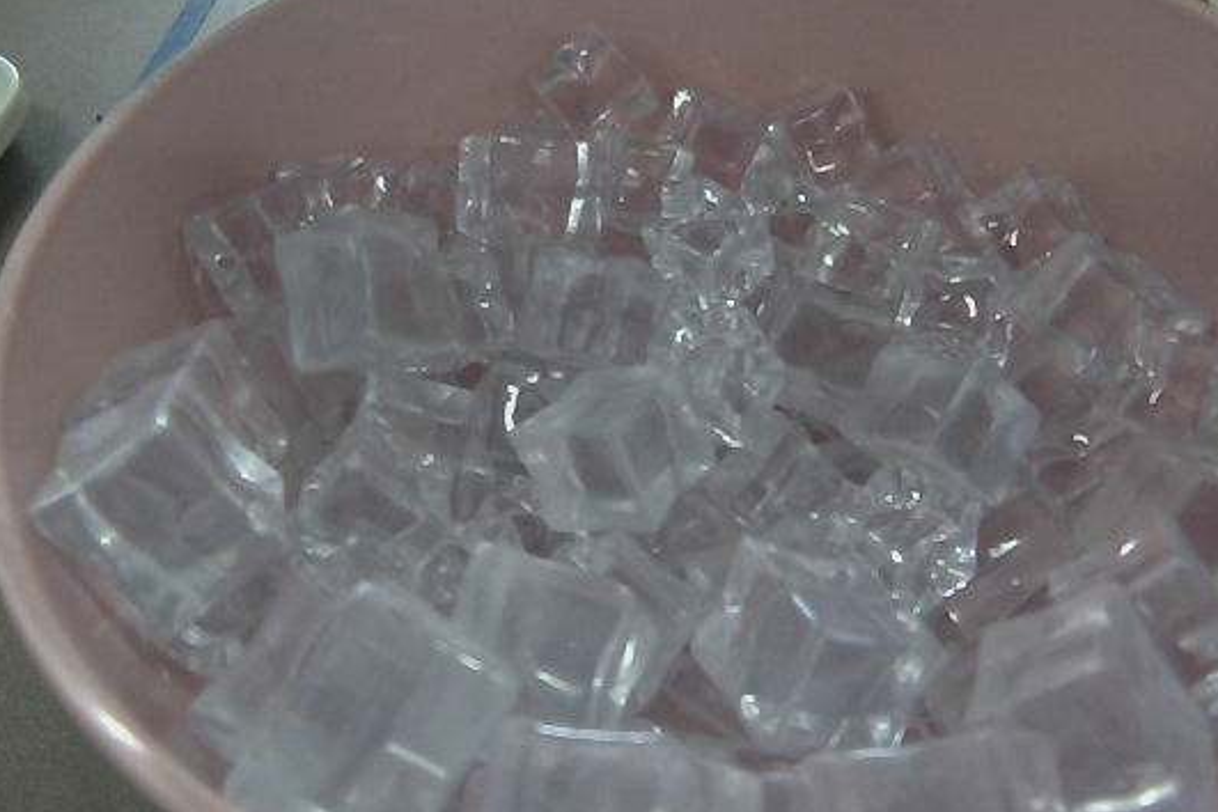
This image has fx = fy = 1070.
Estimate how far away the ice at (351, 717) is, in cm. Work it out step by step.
True span ≈ 2.4 cm
Endpoints: (288, 681), (459, 779)
Apparent span = √((459 − 288)² + (779 − 681)²) = 197 px
Depth = focal length × true span / apparent span = 1070 × 2.4 / 197 = 13.0 cm
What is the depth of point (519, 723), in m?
0.129
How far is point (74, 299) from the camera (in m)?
0.158
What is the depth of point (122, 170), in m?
0.171
